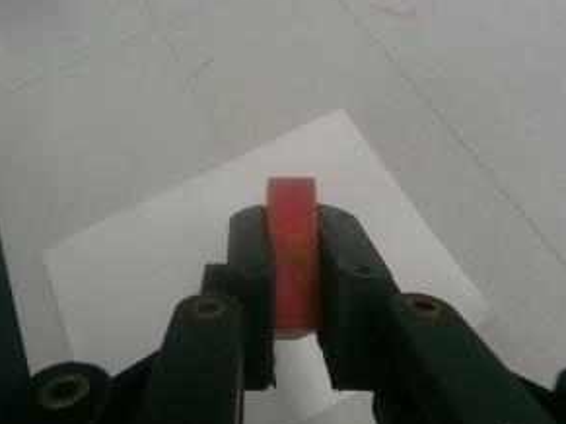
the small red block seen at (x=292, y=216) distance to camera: 3.8 in.
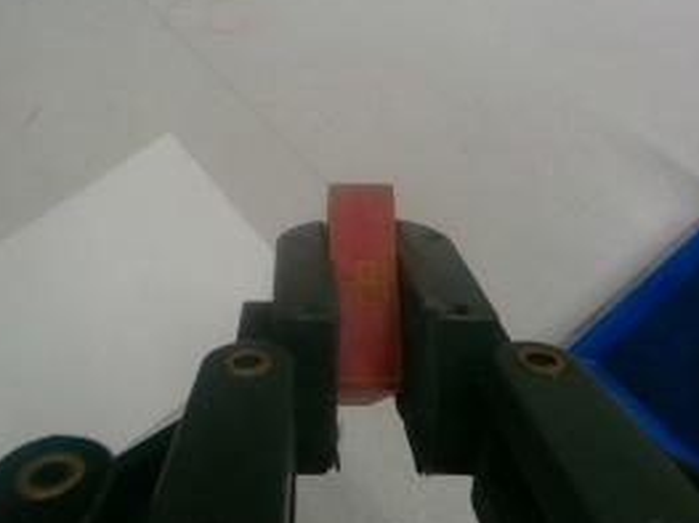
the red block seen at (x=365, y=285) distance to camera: 3.6 in.
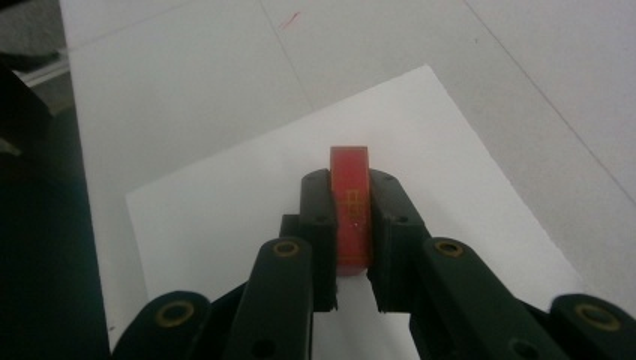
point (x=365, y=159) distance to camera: 3.8 in.
